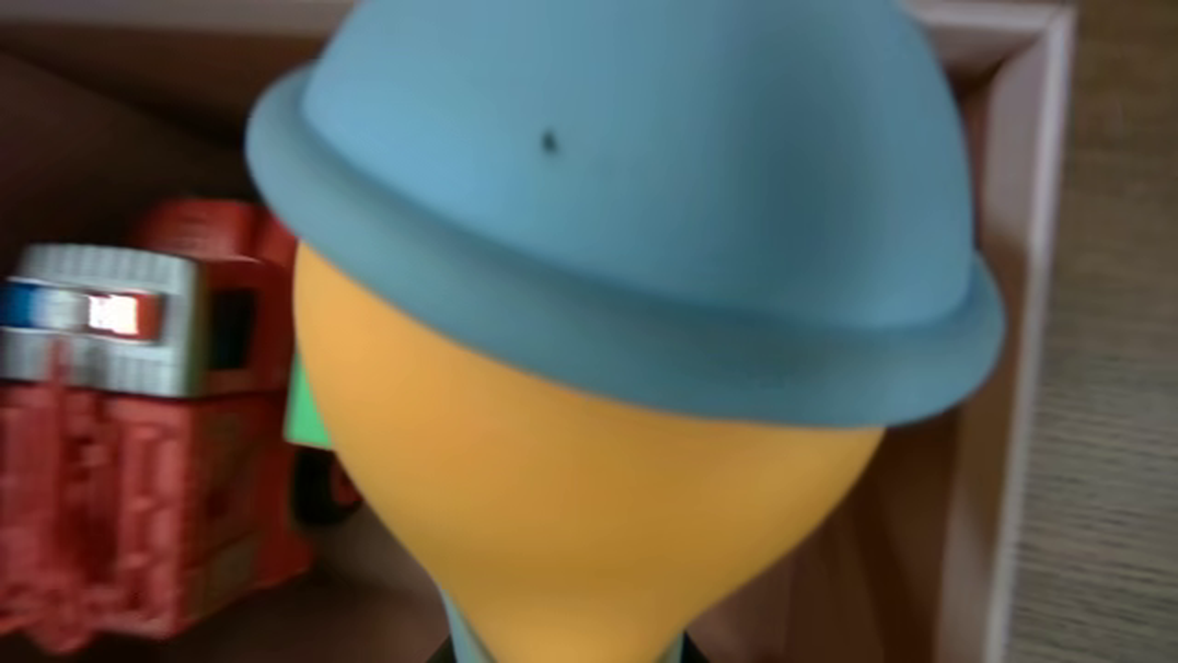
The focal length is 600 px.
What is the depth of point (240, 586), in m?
0.132
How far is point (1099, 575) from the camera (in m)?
0.155
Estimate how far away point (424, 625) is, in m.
0.175
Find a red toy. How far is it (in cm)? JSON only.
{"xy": [157, 481], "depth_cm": 11.7}
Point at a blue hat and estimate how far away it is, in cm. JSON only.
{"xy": [639, 185], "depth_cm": 5.7}
